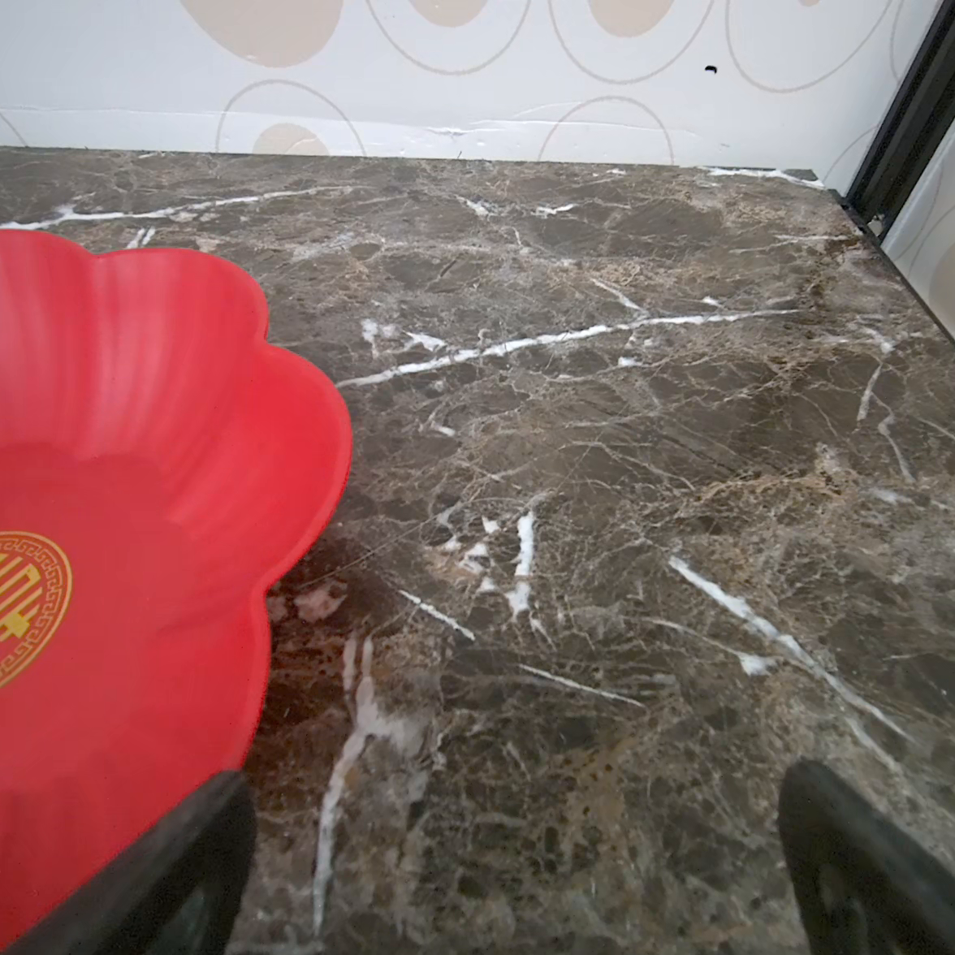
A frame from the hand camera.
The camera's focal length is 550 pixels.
The photo places the glossy red plastic bowl located at <78, 404> at a depth of 8 in.
The lateral correction needed for the glossy red plastic bowl located at <78, 404> is to the left.
